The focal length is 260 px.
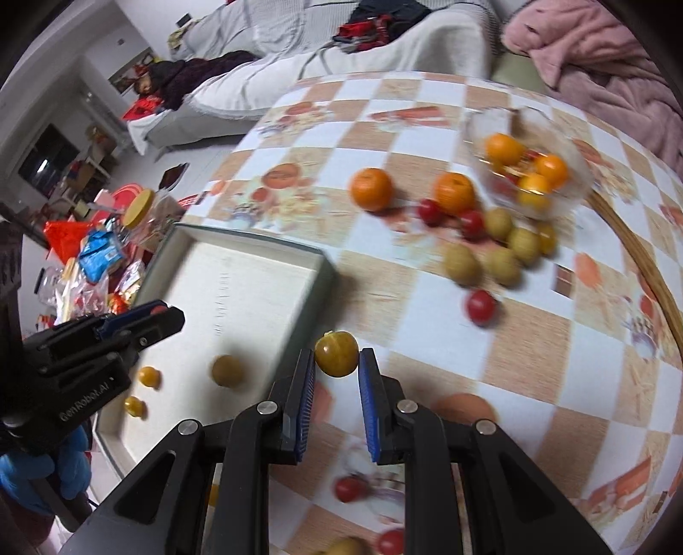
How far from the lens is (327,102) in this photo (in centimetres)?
33.3

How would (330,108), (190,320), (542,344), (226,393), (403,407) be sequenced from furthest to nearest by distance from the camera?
(330,108) → (190,320) → (226,393) → (542,344) → (403,407)

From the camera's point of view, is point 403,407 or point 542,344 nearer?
point 403,407

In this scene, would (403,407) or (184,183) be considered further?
(184,183)

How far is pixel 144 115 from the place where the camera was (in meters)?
1.403

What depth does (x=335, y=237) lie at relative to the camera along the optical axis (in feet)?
0.737

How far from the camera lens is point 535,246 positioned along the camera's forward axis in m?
0.146

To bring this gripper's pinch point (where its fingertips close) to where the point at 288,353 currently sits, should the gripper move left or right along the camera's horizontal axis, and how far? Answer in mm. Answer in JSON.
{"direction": "left", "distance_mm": 31}

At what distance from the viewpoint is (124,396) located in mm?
226

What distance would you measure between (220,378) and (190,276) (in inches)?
5.40

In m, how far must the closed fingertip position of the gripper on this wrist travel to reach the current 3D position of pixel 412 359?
0.064

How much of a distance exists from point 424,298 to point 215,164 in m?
1.730

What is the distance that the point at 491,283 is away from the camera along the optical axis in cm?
16.8

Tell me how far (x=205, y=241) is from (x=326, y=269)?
175mm

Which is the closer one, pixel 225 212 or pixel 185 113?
pixel 225 212

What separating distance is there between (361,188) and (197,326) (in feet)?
0.646

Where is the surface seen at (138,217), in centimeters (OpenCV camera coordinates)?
(-42.5, -15.9, 43.3)

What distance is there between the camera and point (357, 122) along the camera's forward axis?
0.942 ft

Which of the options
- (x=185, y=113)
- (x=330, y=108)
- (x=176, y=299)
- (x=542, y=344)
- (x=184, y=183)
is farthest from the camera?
(x=184, y=183)

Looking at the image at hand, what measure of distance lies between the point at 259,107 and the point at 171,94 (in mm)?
893

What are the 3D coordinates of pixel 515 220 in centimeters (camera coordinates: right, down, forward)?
(15.3, -6.1, 17.9)

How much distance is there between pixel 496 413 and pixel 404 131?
29.3 cm

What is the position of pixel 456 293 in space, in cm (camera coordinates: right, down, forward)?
(8.7, 0.2, 17.4)

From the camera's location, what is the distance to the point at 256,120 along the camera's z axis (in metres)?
1.010

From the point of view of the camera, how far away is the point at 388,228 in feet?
0.696

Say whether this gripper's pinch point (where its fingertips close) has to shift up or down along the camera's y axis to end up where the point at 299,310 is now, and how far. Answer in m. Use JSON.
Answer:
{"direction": "up", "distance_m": 0.025}

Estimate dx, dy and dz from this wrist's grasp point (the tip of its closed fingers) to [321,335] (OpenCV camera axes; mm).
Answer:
(-11, -4, 64)
